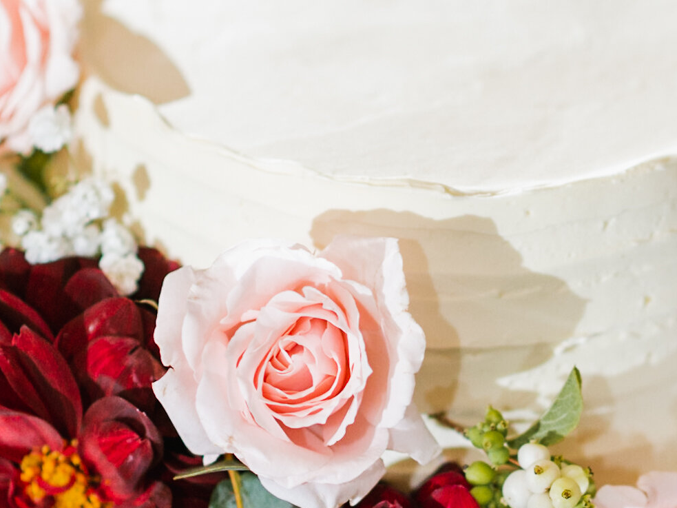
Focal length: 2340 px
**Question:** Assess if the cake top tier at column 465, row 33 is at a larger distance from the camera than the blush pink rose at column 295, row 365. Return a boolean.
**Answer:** True

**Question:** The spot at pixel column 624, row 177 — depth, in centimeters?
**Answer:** 44.6 centimeters

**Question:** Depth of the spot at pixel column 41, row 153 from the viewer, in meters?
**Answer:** 0.472 meters

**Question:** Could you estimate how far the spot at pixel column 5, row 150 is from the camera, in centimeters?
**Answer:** 46.7 centimeters

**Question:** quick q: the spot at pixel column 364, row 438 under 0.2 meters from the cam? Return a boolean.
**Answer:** False

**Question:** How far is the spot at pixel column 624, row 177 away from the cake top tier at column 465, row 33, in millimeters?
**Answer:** 60 millimeters

